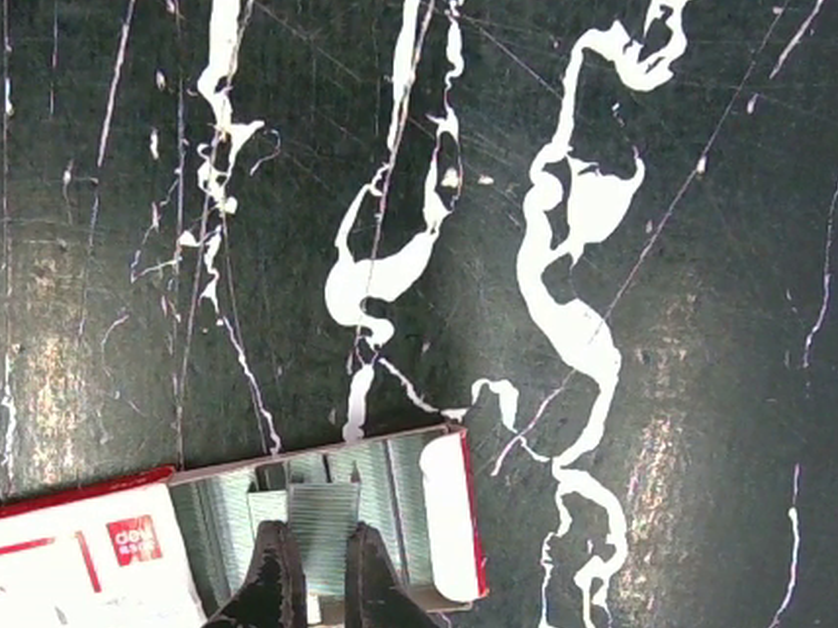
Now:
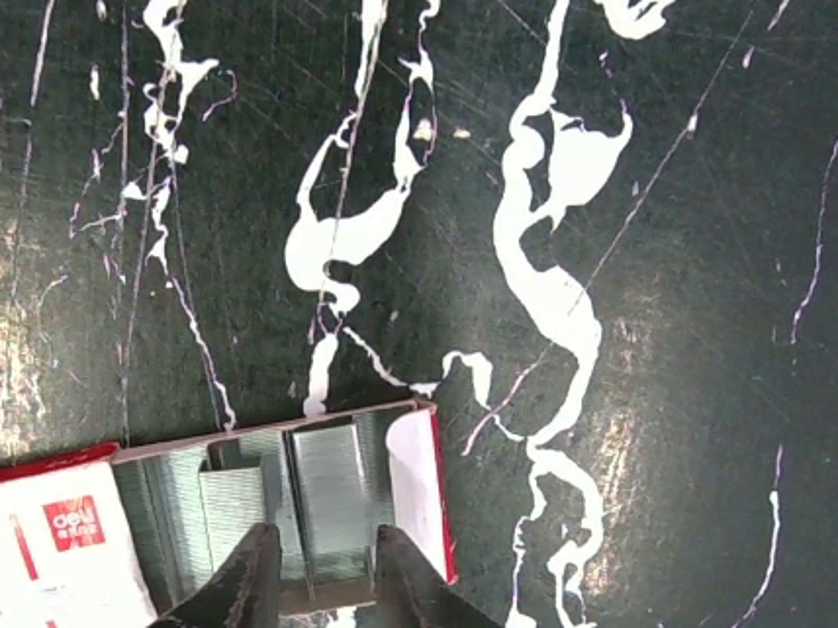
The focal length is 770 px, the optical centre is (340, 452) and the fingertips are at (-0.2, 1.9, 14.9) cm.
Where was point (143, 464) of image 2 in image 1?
[197, 486]
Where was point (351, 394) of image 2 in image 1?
[387, 419]
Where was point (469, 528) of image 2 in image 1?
[500, 544]
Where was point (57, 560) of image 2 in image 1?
[119, 574]
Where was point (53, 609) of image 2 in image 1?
[114, 619]
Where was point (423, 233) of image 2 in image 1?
[452, 271]
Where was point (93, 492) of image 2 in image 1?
[151, 511]
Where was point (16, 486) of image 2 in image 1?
[82, 506]
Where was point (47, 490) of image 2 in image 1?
[111, 509]
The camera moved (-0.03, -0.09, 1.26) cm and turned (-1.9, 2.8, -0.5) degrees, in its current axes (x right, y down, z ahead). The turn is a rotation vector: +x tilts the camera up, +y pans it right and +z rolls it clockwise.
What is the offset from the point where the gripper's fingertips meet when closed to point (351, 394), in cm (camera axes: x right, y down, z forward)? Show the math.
Same point in image 1: (387, 419)
Lens distortion: small
Without the rotation = (387, 419) rotated by (1.9, -2.8, 0.5) degrees = (350, 394)
Disparity in x = 350 - 351 = -1 px, too small to triangulate
Depth by eye ≈ 15.5 cm
Right of the camera = (x - centre x) * depth / focal length = (351 - 340) * 15.5 / 770 = 0.2 cm
Down from the camera = (y - centre y) * depth / focal length = (394 - 452) * 15.5 / 770 = -1.2 cm
Offset = (right, down, depth) - fingertips = (0.2, -1.2, 15.5) - (-0.2, 1.9, 14.9) = (0.4, -3.1, 0.6) cm
Is that point where the fingertips would close? no
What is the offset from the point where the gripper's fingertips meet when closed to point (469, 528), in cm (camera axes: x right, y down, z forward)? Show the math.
Same point in image 1: (500, 544)
Lens distortion: small
Without the rotation = (500, 544) rotated by (1.9, -2.8, 0.5) degrees = (460, 519)
Disparity in x = 460 - 469 = -9 px, too small to triangulate
Depth by eye ≈ 16.5 cm
Right of the camera = (x - centre x) * depth / focal length = (469 - 340) * 16.5 / 770 = 2.8 cm
Down from the camera = (y - centre y) * depth / focal length = (528 - 452) * 16.5 / 770 = 1.6 cm
Offset = (right, down, depth) - fingertips = (2.8, 1.6, 16.5) - (-0.2, 1.9, 14.9) = (3.0, -0.3, 1.6) cm
Is that point where the fingertips would close? maybe
